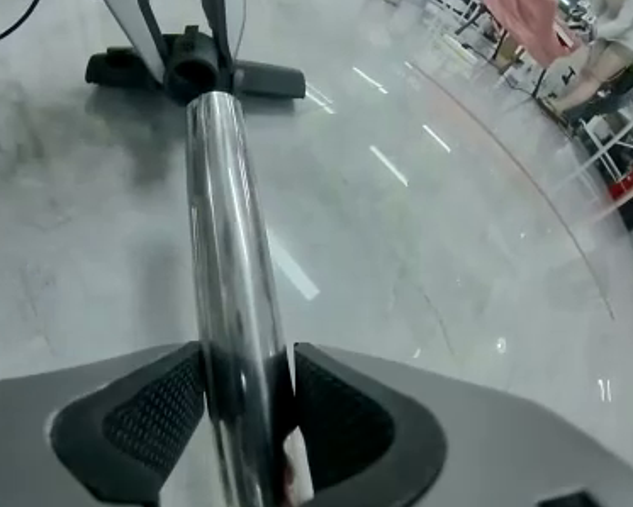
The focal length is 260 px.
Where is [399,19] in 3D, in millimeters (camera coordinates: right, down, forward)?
(440, -1015, 892)

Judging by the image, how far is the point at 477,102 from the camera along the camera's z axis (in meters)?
0.649

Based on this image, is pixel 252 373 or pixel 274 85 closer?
pixel 252 373

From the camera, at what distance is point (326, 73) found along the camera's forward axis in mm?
374

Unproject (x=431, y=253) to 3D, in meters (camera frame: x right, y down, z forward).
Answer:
(0.129, 0.002, 0.290)

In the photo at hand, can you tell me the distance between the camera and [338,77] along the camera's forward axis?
383 millimetres

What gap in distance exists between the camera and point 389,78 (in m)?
0.460

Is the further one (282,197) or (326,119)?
(326,119)

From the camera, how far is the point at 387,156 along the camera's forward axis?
33.0cm

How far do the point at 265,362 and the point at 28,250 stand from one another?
0.204 metres

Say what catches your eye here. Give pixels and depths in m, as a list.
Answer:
- nozzle (197, 72): 0.154 m
- tube (226, 248): 0.109 m

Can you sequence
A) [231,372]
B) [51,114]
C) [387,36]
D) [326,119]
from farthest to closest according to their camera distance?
[387,36] > [326,119] > [51,114] > [231,372]

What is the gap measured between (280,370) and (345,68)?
1.626ft

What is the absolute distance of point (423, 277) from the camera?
0.886 ft

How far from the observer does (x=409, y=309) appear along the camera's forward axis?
0.811ft

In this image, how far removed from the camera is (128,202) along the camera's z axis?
0.172 meters

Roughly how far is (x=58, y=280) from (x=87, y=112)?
0.193 metres

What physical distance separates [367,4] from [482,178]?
1.036 meters
